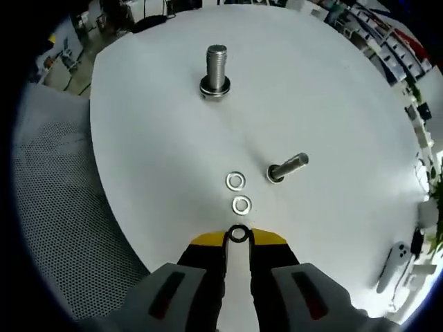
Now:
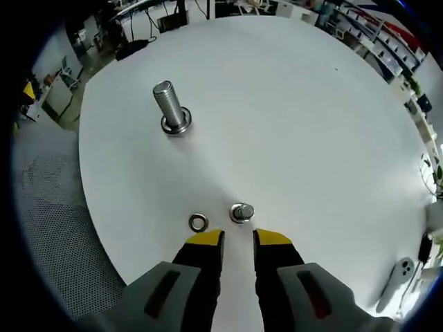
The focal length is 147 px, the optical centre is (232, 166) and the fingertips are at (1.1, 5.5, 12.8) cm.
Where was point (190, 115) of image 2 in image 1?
[229, 83]
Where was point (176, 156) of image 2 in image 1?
[212, 119]
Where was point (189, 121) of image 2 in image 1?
[228, 88]
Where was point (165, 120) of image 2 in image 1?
[205, 81]
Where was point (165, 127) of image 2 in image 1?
[204, 89]
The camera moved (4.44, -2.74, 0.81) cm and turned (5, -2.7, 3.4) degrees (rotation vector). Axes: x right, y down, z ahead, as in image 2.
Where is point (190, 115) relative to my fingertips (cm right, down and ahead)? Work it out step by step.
Match in image 1: (229, 83)
Lens distortion: large, but it mostly cancels out here
Without the rotation = (229, 83) rotated by (-5, 2.7, -3.4) degrees = (232, 99)
Disparity in x = 232 - 190 = 42 px
Pixels from centre = 232 - 232 = 0 px
Depth = (focal length * move right - pixels from centre * move ahead) / disparity = (147 * 4.44 - 0 * 0.81) / 42 = (652.68 - 0) / 42 = 652.68 / 42 = 15.5 cm
Right of the camera: about -4.8 cm
Down from the camera: about -5.7 cm
Offset = (right, down, depth) - fingertips = (-4.8, -5.7, 15.5) - (1.1, 5.5, 12.8) = (-5.9, -11.2, 2.7) cm
Between the fingers? no
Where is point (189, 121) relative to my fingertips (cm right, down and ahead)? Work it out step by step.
Match in image 1: (228, 88)
Lens distortion: small
Without the rotation = (228, 88) rotated by (-5, 2.7, -3.4) degrees = (231, 104)
Disparity in x = 231 - 189 = 42 px
Pixels from centre = 231 - 232 = -1 px
Depth = (focal length * move right - pixels from centre * move ahead) / disparity = (147 * 4.44 - (-1) * 0.81) / 42 = (652.68 - (-0.81)) / 42 = 653.49 / 42 = 15.6 cm
Right of the camera: about -4.9 cm
Down from the camera: about -5.1 cm
Offset = (right, down, depth) - fingertips = (-4.9, -5.1, 15.6) - (1.1, 5.5, 12.8) = (-6.0, -10.6, 2.8) cm
Between the fingers? no
